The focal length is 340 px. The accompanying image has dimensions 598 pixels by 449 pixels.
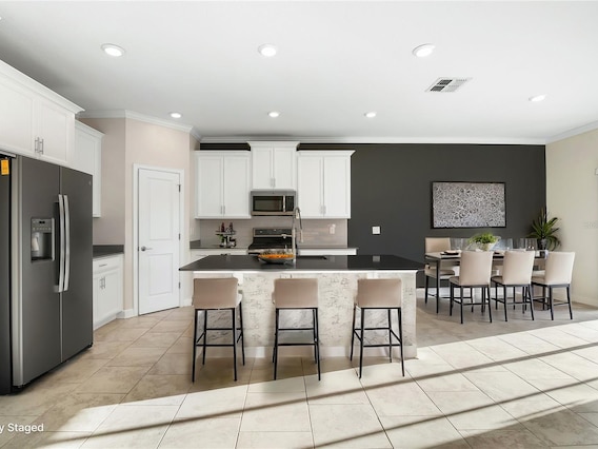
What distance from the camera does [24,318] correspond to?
2.44m

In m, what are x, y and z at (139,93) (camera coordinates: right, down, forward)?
(-1.84, -1.51, 3.89)

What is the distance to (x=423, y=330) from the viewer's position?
13.7 ft

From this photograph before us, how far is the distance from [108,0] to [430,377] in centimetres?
371

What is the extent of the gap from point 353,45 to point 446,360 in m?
2.94

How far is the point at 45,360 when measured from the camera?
8.75ft

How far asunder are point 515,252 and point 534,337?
49.4 inches

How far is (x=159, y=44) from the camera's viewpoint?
285cm

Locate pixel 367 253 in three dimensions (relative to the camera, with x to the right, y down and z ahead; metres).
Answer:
(1.20, 0.51, 6.09)

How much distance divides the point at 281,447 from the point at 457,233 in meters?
5.23

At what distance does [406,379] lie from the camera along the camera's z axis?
112 inches

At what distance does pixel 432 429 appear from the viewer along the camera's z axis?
7.15 feet

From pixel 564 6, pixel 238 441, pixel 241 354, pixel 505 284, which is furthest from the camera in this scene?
pixel 505 284

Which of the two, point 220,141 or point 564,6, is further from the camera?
point 220,141

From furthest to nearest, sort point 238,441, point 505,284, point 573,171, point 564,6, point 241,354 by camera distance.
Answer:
point 573,171, point 505,284, point 241,354, point 564,6, point 238,441

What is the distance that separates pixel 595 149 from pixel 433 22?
14.5 feet

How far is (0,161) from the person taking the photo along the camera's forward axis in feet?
7.81

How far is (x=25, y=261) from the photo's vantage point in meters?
2.44

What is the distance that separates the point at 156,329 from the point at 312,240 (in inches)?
115

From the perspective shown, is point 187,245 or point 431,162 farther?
point 431,162

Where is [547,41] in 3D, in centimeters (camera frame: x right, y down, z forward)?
(205, -151, 294)

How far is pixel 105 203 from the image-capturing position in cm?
453

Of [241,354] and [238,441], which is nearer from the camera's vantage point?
[238,441]
